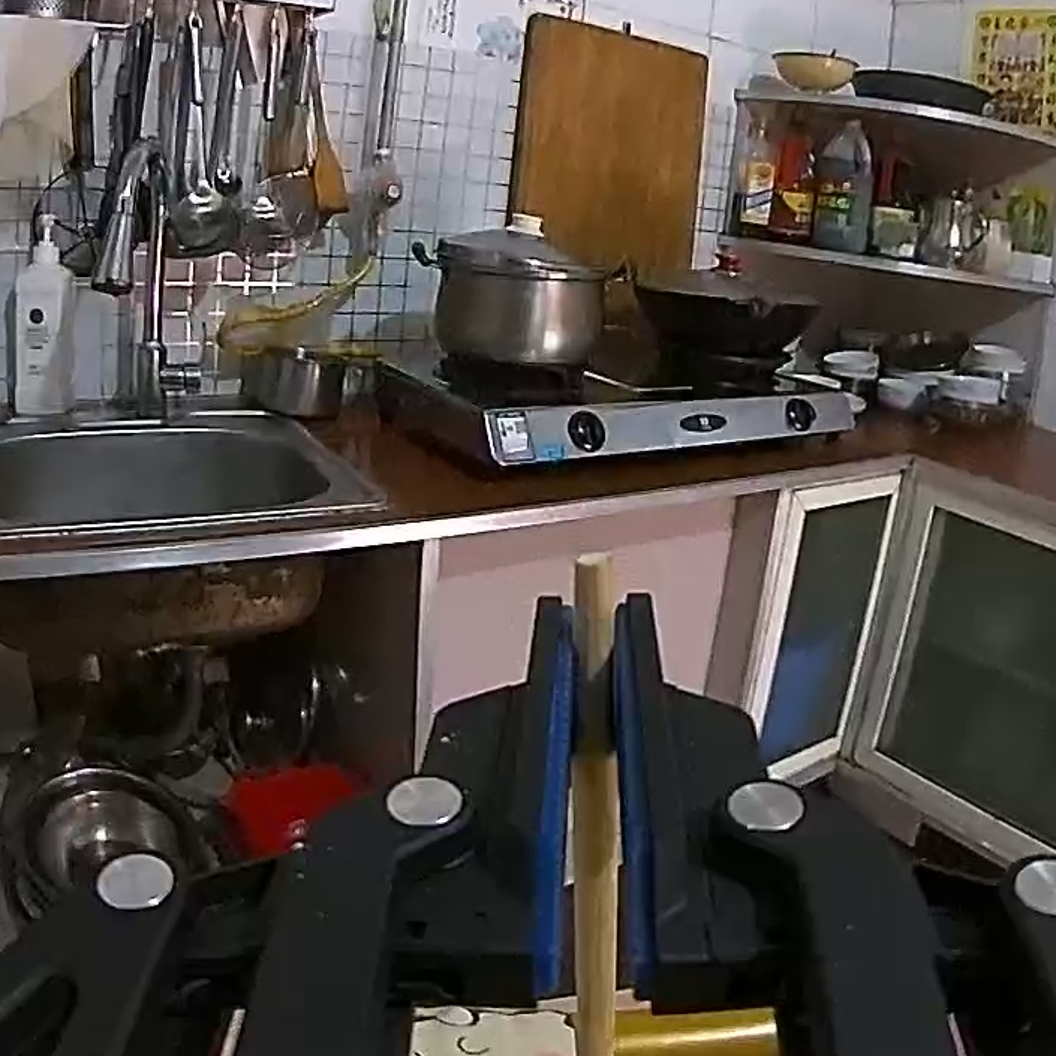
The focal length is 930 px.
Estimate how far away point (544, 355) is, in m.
1.27
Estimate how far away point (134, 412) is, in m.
1.24
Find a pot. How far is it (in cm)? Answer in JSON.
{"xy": [519, 313], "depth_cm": 124.2}
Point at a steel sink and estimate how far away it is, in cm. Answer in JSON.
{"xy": [143, 478], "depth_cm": 99.7}
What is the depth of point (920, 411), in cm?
183.0
